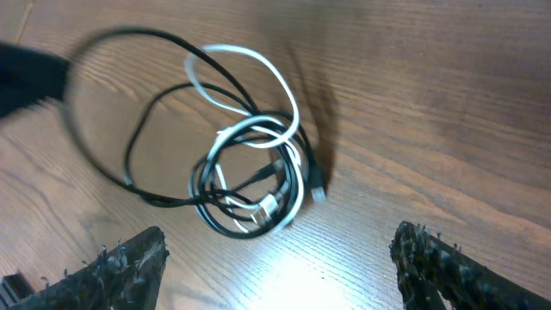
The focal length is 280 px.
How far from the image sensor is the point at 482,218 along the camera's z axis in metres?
0.225

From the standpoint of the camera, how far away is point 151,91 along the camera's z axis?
430 millimetres

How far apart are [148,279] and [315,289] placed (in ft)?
0.735

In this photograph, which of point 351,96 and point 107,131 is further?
point 107,131

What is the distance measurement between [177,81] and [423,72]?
12.50 inches

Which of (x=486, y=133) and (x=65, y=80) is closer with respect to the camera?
(x=65, y=80)

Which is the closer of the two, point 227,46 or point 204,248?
point 204,248

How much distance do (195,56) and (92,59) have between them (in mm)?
259

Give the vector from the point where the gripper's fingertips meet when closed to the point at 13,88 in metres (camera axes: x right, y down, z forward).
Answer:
(-0.104, -0.061, 0.016)

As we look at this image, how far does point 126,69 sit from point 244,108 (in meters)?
0.259

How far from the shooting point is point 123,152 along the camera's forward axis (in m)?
0.437

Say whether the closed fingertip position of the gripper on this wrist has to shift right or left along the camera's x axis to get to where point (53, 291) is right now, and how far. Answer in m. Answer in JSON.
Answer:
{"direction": "left", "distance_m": 0.046}

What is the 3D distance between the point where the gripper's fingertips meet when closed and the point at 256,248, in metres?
0.228

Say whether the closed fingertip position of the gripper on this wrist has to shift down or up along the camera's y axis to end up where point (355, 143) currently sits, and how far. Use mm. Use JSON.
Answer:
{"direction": "up", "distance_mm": 45}

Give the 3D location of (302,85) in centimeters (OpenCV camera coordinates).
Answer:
(3.3, -7.7, 31.6)

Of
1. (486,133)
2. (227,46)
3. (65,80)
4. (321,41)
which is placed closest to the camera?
(65,80)

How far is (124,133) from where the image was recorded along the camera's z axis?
0.443 m

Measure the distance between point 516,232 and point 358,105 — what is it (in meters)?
0.166

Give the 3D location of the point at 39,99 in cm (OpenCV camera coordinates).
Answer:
(-9.9, -2.3, 11.7)

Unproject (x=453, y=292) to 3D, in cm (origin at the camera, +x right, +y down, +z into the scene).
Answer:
(4.6, 3.5, 7.0)

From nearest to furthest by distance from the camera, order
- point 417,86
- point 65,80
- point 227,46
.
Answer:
point 65,80 < point 417,86 < point 227,46

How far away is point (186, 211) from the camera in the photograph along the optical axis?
363mm

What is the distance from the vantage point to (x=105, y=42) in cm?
50.9

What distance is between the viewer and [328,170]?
0.288 metres

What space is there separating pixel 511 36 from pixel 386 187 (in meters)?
0.164

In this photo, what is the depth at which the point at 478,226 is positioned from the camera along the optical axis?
22.5 centimetres

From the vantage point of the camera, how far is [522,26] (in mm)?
233
